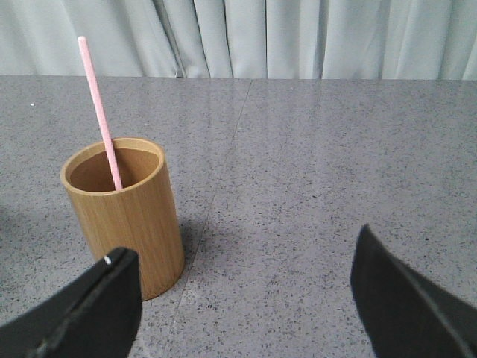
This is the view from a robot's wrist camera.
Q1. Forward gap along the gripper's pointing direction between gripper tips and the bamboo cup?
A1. 15.7 centimetres in the pointing direction.

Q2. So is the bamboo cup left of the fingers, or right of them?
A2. Left, as far as I can tell.

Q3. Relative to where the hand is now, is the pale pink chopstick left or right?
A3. Hmm, left.

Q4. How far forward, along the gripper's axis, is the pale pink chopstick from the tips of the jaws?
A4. Around 22.5 centimetres to go.

